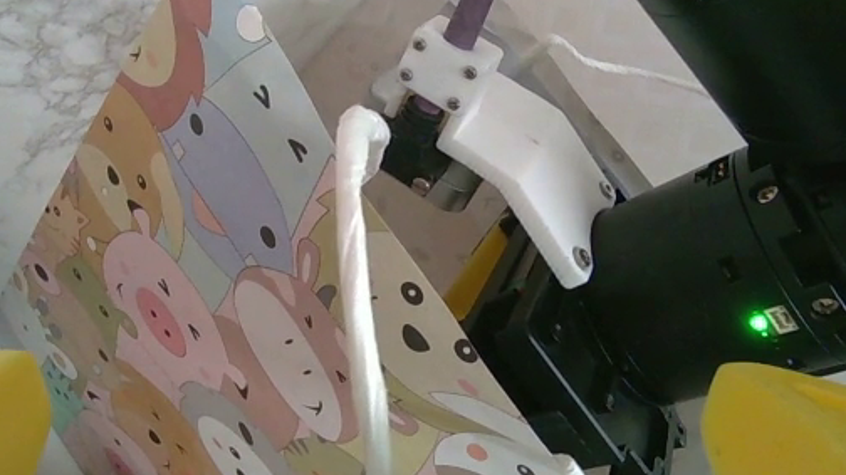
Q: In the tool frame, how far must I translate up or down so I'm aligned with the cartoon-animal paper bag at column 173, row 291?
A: 2.4 inches down
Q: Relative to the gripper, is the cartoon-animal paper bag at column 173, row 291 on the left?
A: yes
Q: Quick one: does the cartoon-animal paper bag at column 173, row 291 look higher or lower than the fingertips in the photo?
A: higher
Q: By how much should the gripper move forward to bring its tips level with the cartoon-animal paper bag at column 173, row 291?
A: 3.9 inches
